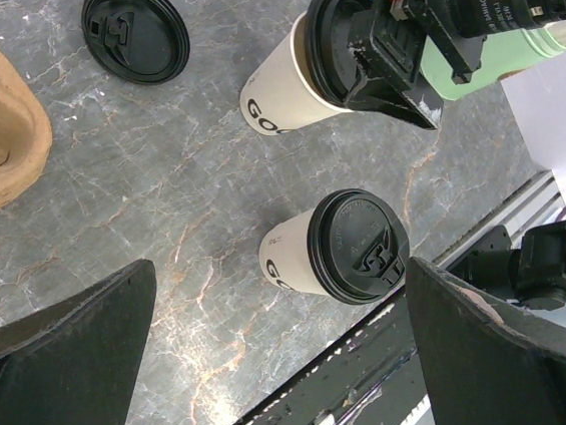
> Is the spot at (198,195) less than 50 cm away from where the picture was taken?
yes
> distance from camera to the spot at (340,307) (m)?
0.453 m
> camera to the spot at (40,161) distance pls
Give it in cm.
25.2 cm
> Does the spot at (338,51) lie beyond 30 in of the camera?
no
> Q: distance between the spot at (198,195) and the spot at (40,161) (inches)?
6.1 in
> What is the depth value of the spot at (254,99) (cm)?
39.7 cm
